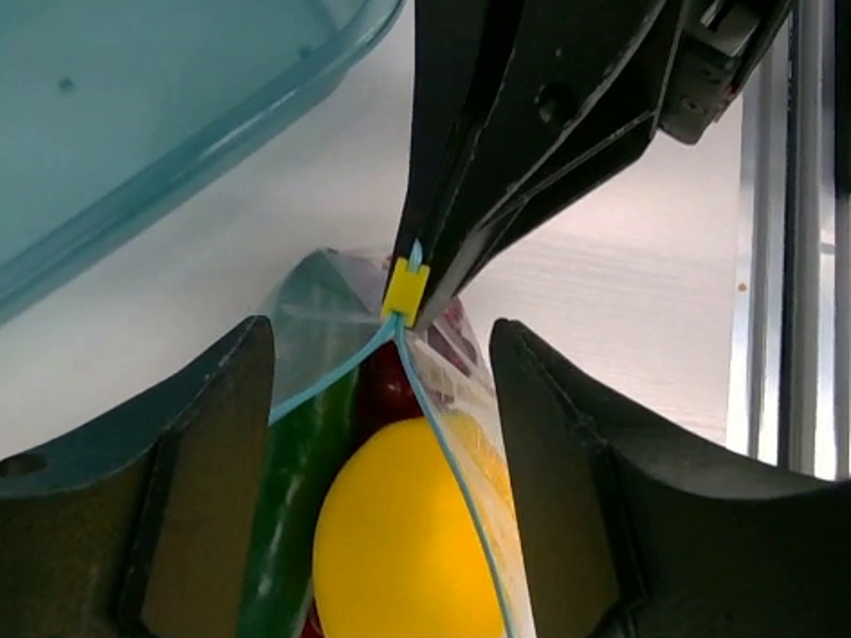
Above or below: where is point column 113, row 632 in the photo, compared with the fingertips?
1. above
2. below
2. below

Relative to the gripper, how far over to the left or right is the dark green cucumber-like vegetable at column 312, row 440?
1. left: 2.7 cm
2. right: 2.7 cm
1. left: 2.7 cm

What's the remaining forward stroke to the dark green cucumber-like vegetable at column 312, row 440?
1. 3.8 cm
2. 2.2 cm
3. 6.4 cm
2. 2.2 cm

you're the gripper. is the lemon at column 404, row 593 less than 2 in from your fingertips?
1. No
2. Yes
1. No

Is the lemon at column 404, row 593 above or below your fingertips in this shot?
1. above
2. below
2. below

